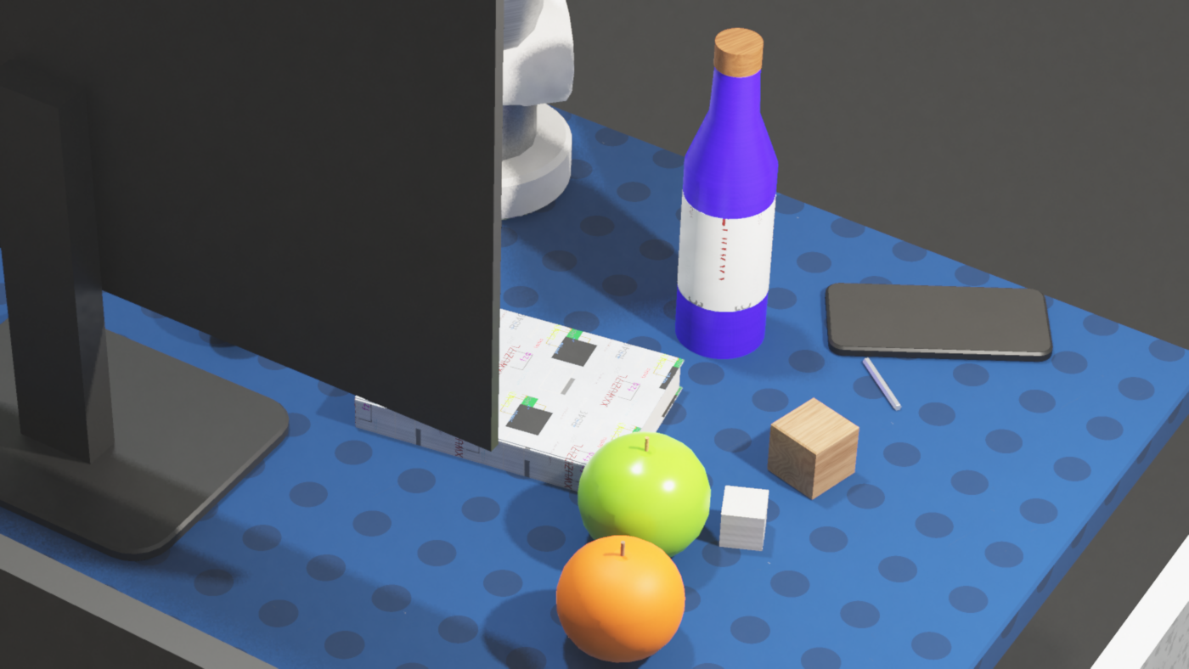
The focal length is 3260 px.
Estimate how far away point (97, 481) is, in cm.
202.7
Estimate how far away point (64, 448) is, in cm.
204.5
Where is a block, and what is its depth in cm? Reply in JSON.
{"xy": [813, 448], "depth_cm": 202.6}
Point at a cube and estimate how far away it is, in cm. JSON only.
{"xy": [743, 518], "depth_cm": 199.5}
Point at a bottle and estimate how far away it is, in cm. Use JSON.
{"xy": [728, 210], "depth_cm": 207.9}
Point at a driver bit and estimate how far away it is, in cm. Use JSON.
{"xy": [881, 384], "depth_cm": 213.2}
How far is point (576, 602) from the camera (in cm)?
189.4
